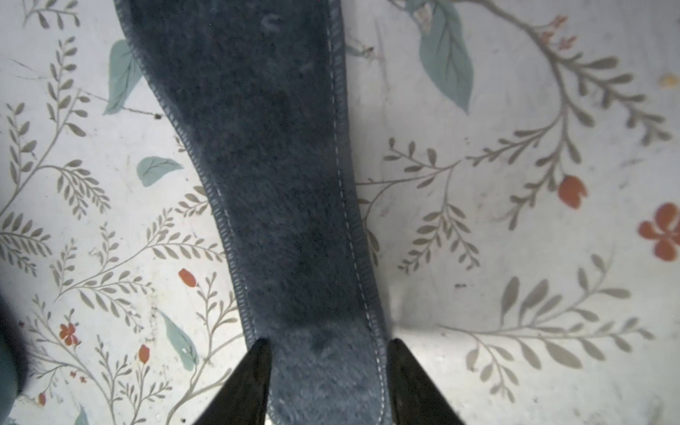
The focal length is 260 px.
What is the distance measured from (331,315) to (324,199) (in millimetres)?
44

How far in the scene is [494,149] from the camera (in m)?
0.09

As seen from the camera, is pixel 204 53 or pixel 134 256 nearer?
pixel 204 53

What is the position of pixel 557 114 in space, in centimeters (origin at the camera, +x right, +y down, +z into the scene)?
(7.1, -3.0, 8.6)

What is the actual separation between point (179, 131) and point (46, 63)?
74mm

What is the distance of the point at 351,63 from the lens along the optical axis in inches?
3.62

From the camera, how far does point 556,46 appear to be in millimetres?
83

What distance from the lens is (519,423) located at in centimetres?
10.5

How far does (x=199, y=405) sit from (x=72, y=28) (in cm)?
17.3

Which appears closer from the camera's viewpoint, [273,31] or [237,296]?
[273,31]

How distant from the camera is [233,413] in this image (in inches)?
2.47

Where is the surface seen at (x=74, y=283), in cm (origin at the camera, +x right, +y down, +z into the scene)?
(-13.8, 3.4, 12.8)

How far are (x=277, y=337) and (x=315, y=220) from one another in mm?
51

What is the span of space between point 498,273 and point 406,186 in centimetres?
4.5

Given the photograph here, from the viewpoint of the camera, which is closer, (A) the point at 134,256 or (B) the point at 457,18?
(B) the point at 457,18

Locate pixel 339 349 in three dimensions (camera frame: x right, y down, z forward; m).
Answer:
(0.000, 0.052, 0.105)

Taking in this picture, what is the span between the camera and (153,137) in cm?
10.8

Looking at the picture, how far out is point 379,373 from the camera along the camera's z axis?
4.11 inches

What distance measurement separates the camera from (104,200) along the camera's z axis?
0.384ft

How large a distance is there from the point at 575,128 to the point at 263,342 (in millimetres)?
124

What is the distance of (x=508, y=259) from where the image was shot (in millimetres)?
95
